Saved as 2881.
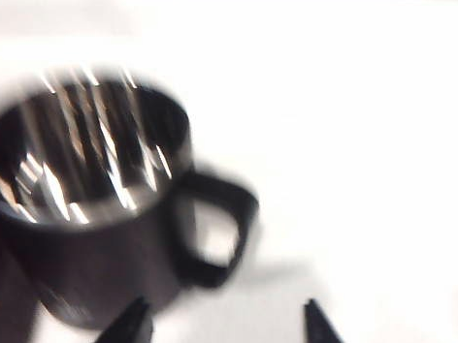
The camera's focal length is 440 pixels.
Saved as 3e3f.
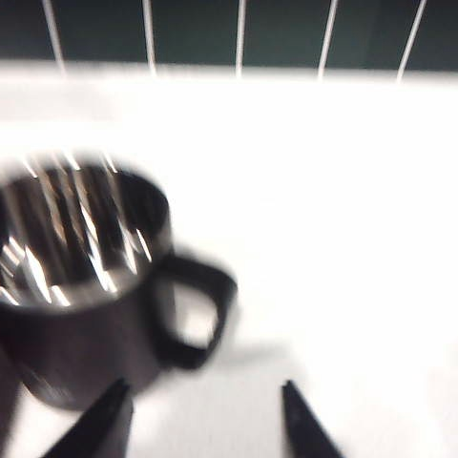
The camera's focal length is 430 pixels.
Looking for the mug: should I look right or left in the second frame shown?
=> left
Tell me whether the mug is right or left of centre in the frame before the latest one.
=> left
